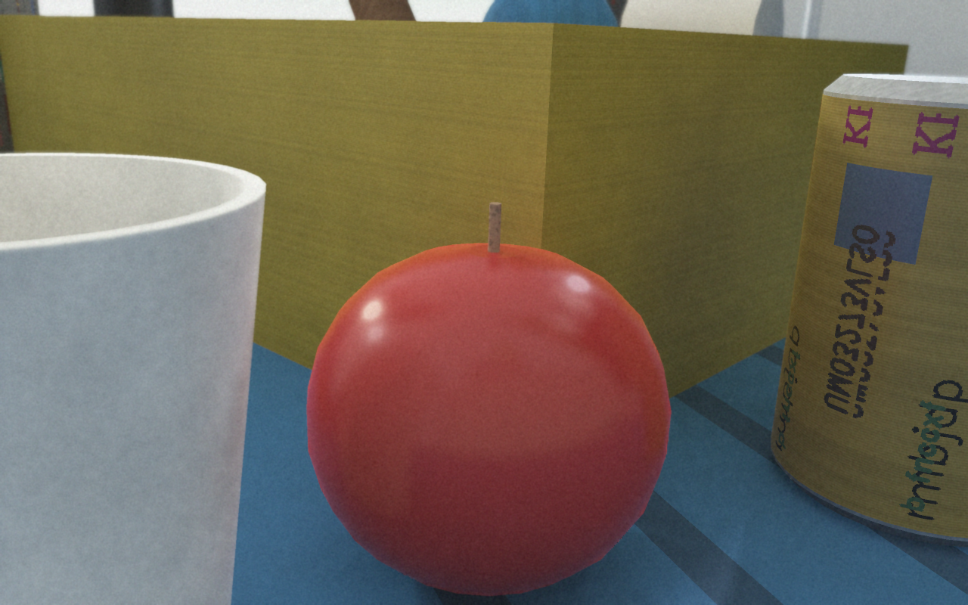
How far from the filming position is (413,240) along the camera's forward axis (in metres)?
0.248

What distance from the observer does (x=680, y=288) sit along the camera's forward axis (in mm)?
274

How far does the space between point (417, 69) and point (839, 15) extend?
5.065m

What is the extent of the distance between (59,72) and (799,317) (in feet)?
1.178

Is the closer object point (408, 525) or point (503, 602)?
point (408, 525)

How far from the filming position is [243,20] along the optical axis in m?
0.286

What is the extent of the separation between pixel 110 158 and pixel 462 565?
0.100 metres

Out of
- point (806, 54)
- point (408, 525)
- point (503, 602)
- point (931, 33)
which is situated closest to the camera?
point (408, 525)

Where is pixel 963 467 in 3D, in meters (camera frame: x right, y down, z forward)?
(0.113, 0.039, 0.195)

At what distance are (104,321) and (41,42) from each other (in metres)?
0.380

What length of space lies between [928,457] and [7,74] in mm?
470

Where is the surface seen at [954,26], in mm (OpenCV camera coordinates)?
(2256, -1325, 3990)

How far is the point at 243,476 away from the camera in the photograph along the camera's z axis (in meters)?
0.227

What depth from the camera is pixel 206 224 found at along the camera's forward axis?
4.17 inches

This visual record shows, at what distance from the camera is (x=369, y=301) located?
0.167 m

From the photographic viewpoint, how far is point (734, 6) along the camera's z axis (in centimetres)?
46.0

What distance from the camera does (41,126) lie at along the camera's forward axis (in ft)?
1.414

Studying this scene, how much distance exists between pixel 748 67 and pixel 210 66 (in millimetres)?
191

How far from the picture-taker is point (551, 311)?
15.7cm

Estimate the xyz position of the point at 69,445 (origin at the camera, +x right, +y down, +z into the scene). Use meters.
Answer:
(-0.050, 0.017, 0.100)

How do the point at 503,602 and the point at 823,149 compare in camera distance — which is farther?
the point at 823,149

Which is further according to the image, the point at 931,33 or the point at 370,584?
the point at 931,33

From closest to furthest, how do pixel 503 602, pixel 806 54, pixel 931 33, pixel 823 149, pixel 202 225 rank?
pixel 202 225, pixel 503 602, pixel 823 149, pixel 806 54, pixel 931 33
